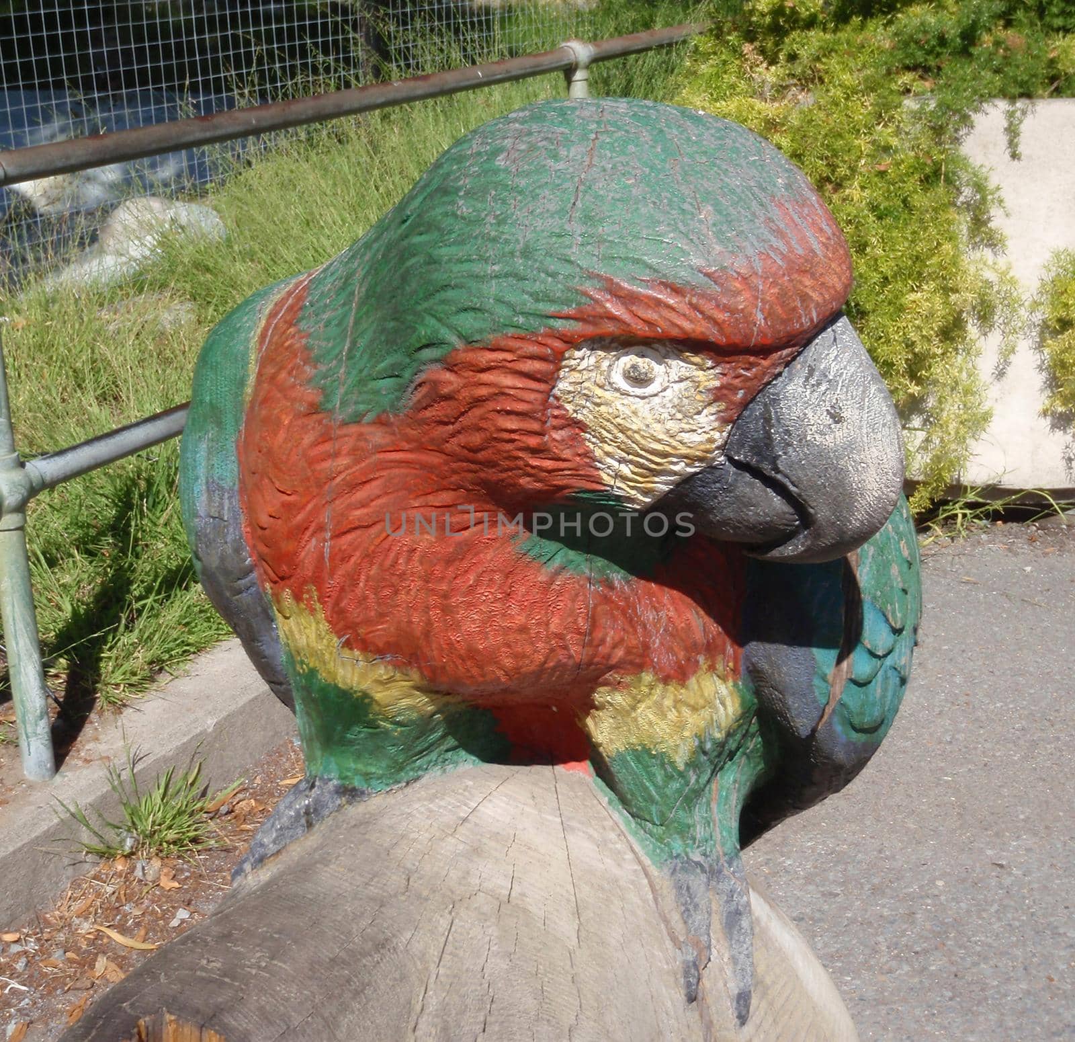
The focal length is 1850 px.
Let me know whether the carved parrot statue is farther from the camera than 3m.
nope
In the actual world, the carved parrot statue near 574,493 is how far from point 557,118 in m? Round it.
0.3m
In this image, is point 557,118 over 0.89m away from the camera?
yep
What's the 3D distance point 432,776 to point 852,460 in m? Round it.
0.6m
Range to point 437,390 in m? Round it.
1.6m
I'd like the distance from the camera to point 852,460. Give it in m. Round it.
1.6m
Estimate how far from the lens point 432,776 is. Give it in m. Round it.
2.0m
